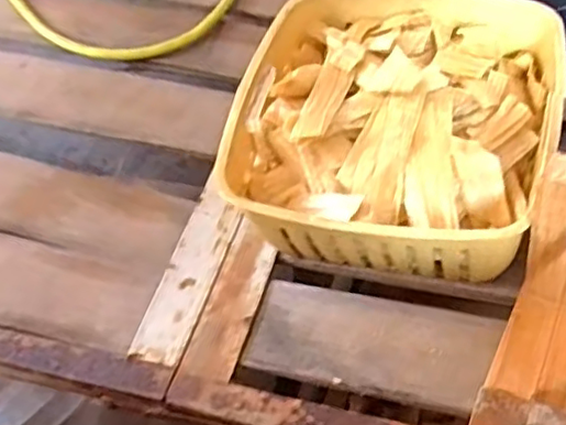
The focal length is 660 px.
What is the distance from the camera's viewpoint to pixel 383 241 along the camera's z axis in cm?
35.2

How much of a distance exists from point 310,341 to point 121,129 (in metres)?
0.226

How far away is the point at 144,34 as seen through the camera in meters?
0.573

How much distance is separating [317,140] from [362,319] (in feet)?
0.364

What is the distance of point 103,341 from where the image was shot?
0.422m

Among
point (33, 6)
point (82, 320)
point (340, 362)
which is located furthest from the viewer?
point (33, 6)

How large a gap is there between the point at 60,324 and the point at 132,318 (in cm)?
4.5

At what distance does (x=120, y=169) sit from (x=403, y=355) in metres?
0.645

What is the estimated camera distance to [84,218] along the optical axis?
0.480 m

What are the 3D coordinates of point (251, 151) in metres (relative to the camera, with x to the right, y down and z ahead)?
(-0.018, -0.036, 0.409)

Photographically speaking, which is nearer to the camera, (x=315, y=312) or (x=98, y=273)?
(x=315, y=312)

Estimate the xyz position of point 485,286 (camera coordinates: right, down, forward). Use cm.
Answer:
(12.3, 4.5, 38.7)

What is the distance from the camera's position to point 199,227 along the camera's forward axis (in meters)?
0.456

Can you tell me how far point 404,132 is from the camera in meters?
0.371

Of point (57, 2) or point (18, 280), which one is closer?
point (18, 280)

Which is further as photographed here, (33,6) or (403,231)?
(33,6)

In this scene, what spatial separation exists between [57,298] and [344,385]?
194 millimetres

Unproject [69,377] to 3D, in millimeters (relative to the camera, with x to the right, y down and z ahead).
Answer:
(-123, 97, 408)

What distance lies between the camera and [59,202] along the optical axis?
1.600ft

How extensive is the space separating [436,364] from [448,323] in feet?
0.093

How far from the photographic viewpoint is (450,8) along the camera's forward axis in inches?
16.79

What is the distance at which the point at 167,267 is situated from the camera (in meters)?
0.443

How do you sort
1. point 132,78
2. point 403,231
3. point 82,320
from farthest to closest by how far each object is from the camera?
point 132,78
point 82,320
point 403,231
